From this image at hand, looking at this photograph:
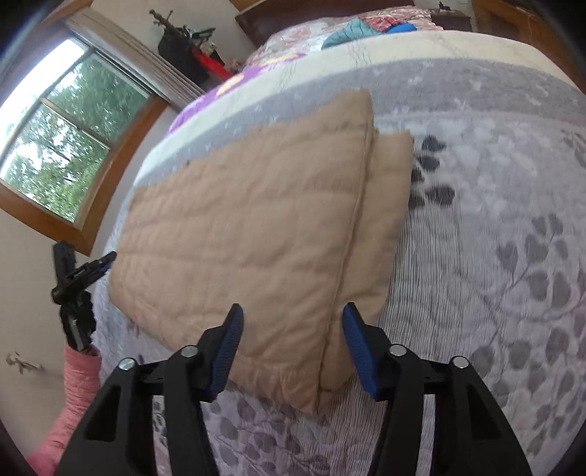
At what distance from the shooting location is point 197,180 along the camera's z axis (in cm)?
27.3

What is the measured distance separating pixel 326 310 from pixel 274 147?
166mm

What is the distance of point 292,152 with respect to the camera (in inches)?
7.43

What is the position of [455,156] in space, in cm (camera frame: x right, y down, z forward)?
(14.7, -8.4, 15.1)

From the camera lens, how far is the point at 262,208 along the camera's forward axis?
0.585ft

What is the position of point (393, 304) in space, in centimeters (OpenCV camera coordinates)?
(7.2, 3.9, 14.7)

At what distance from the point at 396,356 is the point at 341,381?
6.4cm

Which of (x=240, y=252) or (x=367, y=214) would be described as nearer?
(x=367, y=214)

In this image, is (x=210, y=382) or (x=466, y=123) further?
(x=466, y=123)

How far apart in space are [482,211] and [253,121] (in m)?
0.360

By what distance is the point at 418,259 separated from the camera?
14.8 centimetres

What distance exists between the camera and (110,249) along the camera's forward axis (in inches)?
23.67

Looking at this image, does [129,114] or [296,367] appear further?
[129,114]

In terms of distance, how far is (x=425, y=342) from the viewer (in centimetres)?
12.5

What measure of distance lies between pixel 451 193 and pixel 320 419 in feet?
0.683

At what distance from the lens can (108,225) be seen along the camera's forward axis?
45.97 inches

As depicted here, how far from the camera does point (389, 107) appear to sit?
20.7 cm

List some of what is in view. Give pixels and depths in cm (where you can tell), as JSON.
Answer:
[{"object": "grey leaf-patterned bedspread", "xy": [505, 227]}, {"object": "folded tan quilted jacket", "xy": [256, 227], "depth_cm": 17.4}]
